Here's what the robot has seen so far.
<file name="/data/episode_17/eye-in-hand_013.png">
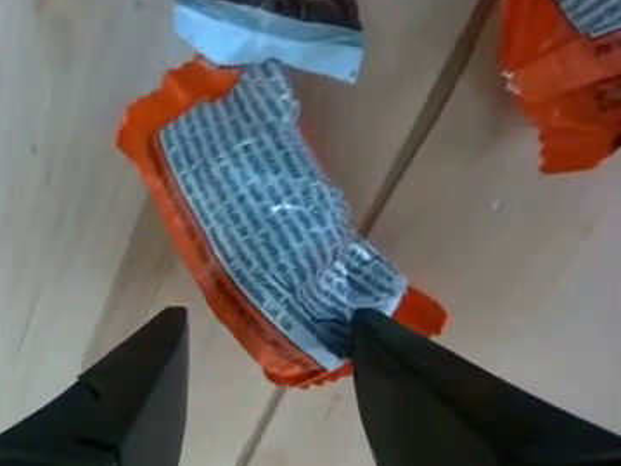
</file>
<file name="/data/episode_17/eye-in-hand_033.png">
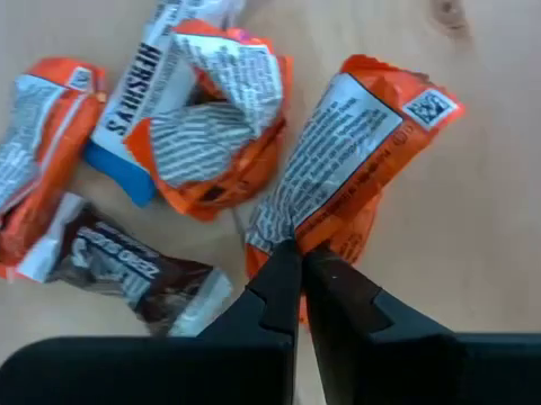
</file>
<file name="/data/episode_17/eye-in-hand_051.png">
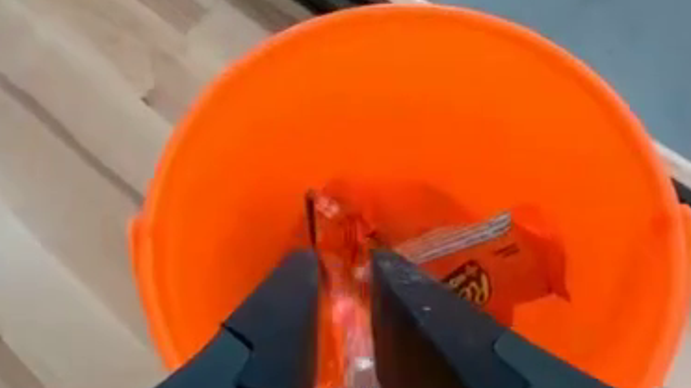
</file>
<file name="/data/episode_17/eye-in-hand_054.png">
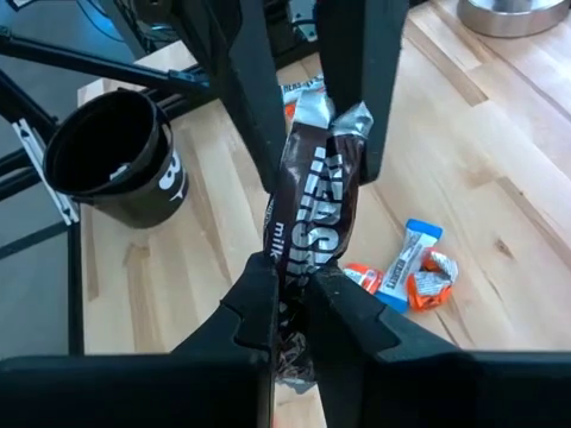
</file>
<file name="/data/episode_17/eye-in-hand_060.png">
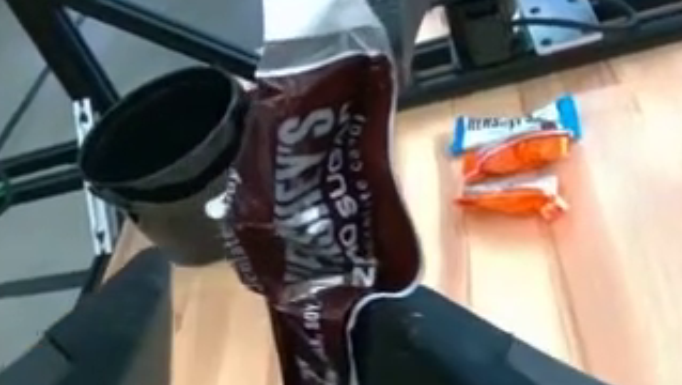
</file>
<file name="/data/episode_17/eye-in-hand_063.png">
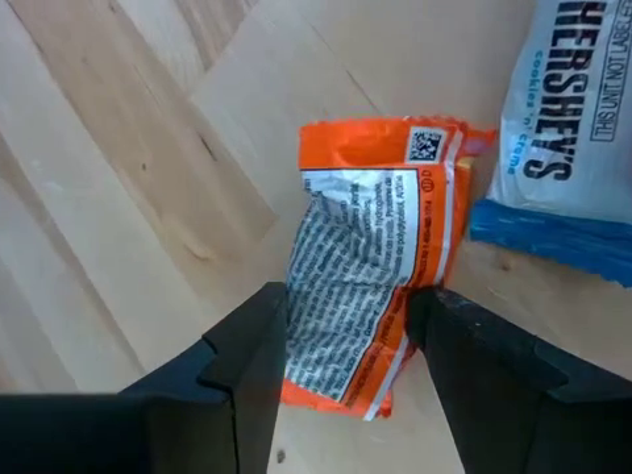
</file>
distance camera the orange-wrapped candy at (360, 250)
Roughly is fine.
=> 9cm.
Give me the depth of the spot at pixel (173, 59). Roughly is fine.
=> 12cm.
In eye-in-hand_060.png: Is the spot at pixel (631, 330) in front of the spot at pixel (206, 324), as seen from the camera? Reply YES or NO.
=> YES.
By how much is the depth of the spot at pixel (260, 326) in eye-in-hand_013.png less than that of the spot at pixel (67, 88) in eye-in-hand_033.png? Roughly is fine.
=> 3cm.
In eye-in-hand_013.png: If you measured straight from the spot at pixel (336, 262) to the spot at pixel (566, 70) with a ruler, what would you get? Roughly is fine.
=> 5cm.
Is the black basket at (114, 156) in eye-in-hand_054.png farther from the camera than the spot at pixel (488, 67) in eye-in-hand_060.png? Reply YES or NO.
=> NO.
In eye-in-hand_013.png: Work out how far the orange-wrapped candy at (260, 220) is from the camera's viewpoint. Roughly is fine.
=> 9cm.
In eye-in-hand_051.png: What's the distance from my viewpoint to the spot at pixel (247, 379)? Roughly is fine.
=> 6cm.
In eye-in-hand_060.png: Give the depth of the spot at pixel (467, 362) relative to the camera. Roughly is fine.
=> 7cm.
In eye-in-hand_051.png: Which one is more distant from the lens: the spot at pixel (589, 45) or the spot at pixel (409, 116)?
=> The spot at pixel (589, 45).
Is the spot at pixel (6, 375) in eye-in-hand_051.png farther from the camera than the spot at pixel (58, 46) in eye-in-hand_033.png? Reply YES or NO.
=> YES.
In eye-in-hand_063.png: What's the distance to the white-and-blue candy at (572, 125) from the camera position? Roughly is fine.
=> 7cm.
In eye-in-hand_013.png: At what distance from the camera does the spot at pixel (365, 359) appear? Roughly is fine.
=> 10cm.
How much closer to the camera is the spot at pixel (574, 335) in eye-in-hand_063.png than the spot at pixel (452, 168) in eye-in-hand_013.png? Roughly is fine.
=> 3cm.
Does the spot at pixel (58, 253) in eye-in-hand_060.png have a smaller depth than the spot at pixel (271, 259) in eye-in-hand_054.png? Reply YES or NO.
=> NO.
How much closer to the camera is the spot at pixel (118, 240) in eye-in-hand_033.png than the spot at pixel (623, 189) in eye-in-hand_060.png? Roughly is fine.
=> 39cm.
